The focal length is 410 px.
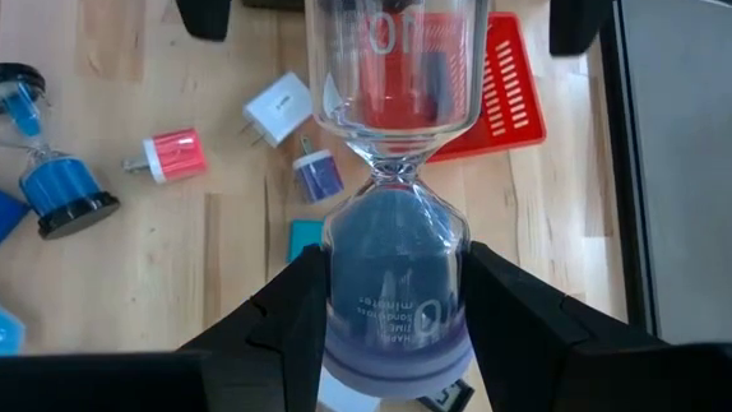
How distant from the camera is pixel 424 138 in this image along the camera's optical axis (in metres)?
0.090

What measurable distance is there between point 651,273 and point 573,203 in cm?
10.9

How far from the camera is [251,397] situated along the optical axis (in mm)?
49

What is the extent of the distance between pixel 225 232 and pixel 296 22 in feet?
0.594

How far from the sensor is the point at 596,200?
42.8cm

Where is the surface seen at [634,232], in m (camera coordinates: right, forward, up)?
(0.275, 0.426, -0.027)

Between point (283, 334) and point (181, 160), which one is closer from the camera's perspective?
point (283, 334)

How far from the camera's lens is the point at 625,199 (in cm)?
43.3

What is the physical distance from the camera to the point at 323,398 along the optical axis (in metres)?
0.304

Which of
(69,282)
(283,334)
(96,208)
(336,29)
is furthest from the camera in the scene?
(69,282)

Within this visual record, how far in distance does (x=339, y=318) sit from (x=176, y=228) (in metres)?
0.235

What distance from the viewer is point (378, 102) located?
86 millimetres

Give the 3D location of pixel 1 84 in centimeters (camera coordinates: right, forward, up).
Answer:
(-21.4, 23.9, 7.1)

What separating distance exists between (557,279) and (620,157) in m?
0.152

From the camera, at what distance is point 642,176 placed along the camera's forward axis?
0.429 m

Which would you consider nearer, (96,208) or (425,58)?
(425,58)

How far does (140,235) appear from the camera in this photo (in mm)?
288

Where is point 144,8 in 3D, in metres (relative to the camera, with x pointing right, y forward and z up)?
(-0.164, 0.302, 0.147)

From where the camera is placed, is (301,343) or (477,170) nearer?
(301,343)

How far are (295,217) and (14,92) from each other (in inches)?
7.60

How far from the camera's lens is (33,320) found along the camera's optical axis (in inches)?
10.35

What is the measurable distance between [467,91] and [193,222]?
0.846 ft

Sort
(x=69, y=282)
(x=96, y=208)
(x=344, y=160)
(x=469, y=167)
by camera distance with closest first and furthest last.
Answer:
(x=96, y=208) < (x=69, y=282) < (x=344, y=160) < (x=469, y=167)
